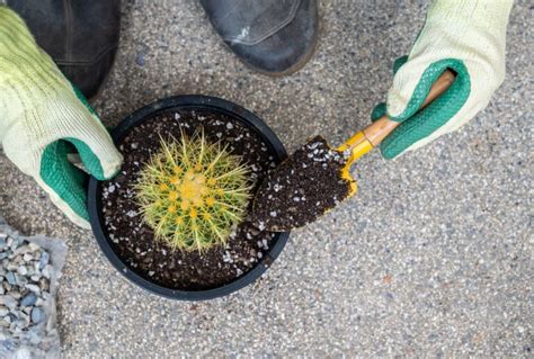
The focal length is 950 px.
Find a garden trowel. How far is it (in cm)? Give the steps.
Pixel: (320, 173)
Endpoints: (257, 223), (453, 74)
Size in the image = √((453 − 257)² + (223 − 74)²) = 246 px
Actual size ≈ 20.6 cm
Depth = focal length × actual size / size in the image = 950 × 20.6 / 246 = 79.6 cm
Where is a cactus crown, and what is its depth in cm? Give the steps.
Pixel: (193, 193)
Endpoints: (187, 250), (201, 132)
Size in the image = √((201 − 187)² + (250 − 132)²) = 119 px
Actual size ≈ 9.6 cm
Depth = focal length × actual size / size in the image = 950 × 9.6 / 119 = 76.6 cm
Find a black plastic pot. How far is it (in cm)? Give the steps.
Pixel: (138, 122)
Endpoints: (167, 295), (205, 97)
Size in the image = √((205 − 167)² + (295 − 97)²) = 202 px
Actual size ≈ 17.7 cm
Depth = focal length × actual size / size in the image = 950 × 17.7 / 202 = 83.2 cm
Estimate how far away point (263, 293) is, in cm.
92.5
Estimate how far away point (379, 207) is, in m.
0.926
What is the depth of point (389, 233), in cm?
92.7
